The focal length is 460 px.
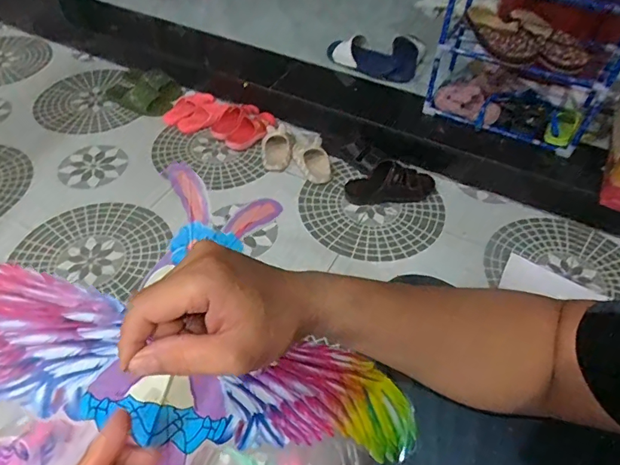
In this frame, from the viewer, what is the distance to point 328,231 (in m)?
1.125

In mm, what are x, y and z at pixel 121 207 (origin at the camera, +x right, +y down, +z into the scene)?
(-481, -65, 1163)

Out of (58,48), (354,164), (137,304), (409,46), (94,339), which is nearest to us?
(137,304)

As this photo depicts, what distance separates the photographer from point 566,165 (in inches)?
45.64

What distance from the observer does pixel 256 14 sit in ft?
5.547

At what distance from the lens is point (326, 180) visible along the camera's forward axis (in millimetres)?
1247

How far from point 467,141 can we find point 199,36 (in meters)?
1.006

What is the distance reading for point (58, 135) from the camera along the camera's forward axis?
1.351 metres

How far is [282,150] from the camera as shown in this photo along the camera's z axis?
4.202 ft

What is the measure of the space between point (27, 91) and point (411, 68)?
1.241m

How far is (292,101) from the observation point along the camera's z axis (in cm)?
135.3

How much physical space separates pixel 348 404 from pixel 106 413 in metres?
0.211

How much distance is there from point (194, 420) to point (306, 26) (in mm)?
1575

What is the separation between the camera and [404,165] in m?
1.222

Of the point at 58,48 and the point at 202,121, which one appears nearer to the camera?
the point at 202,121

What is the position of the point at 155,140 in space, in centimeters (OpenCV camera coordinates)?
(-45.1, -26.7, 132.5)

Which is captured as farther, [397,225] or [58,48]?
[58,48]

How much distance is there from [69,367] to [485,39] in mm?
1126

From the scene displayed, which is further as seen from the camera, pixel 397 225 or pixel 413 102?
pixel 413 102

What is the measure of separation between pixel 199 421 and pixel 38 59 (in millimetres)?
1685

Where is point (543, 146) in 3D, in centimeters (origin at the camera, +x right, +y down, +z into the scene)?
(60.3, -22.1, 117.3)

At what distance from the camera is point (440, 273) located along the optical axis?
1.073 metres

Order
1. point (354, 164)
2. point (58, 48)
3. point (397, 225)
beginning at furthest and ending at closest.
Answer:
point (58, 48)
point (354, 164)
point (397, 225)
